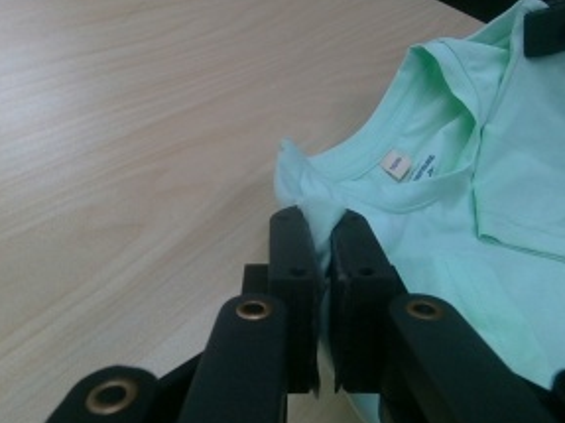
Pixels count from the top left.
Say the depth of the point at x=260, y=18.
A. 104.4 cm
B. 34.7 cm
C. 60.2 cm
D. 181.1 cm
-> B
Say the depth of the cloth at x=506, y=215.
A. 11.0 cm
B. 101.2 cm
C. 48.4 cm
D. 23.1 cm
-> D
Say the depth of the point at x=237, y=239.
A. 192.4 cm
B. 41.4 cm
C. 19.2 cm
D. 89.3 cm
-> C
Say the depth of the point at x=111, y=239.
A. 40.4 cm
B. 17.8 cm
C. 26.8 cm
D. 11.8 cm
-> B
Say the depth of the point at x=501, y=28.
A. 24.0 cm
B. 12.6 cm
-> A
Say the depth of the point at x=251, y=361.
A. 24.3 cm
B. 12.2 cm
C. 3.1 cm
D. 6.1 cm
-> D
